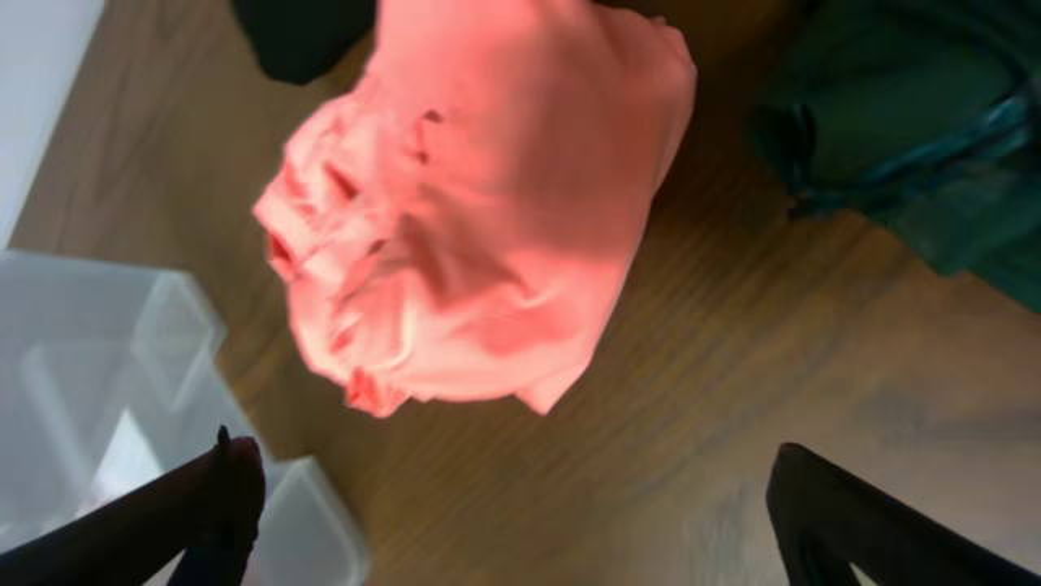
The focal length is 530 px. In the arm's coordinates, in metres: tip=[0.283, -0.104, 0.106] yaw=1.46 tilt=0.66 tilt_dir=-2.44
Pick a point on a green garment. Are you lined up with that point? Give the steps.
Green garment: at (895, 119)
Spot straight below the gripper: (670, 387)
Error right in the picture: about 0.064 m
Error up in the picture: about 0.078 m
Picture right, in the arm's axes = (cos(yaw), sin(yaw)) = (cos(1.46), sin(1.46)) = (0.111, 0.994)
Picture up, in the arm's axes = (-sin(yaw), cos(yaw)) = (-0.994, 0.111)
Move = error right * picture right + error up * picture up = 0.064 * (0.111, 0.994) + 0.078 * (-0.994, 0.111) = (-0.070, 0.072) m
Goal = tip + move = (0.283, -0.104) + (-0.070, 0.072) = (0.213, -0.032) m
Distance to move = sqrt((-0.070)^2 + 0.072^2) = 0.100 m
Lined up (within 0.02 m)? 0.100 >= 0.02, so no
